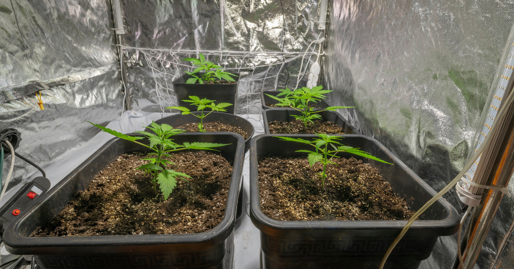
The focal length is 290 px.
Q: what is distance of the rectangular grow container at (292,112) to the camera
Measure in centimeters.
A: It's about 84.3 cm away.
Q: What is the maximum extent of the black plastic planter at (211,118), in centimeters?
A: It's 29.2 cm long.
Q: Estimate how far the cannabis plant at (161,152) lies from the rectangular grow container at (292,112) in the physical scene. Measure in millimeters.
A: My estimate is 462 mm.
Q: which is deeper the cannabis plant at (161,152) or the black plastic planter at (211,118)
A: Probably the black plastic planter.
